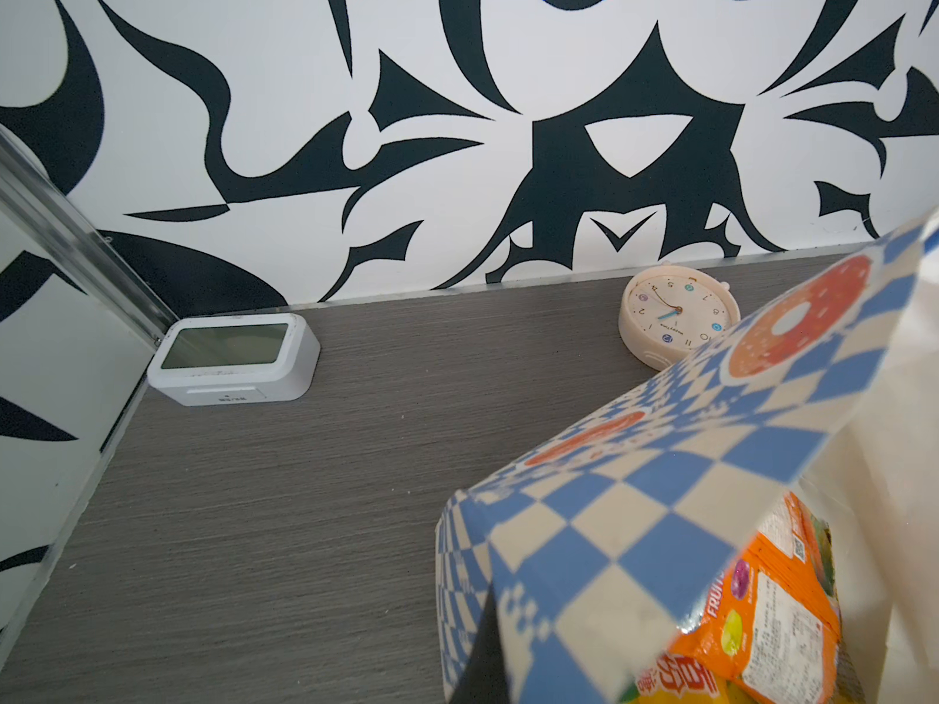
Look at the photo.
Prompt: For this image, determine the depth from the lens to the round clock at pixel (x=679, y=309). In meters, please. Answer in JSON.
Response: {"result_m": 0.435}

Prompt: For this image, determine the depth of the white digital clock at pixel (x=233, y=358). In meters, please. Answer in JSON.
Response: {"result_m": 0.383}

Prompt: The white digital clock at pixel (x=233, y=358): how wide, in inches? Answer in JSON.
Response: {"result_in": 3.3}

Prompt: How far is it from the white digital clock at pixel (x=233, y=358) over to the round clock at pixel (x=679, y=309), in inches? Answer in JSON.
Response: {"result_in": 18.2}

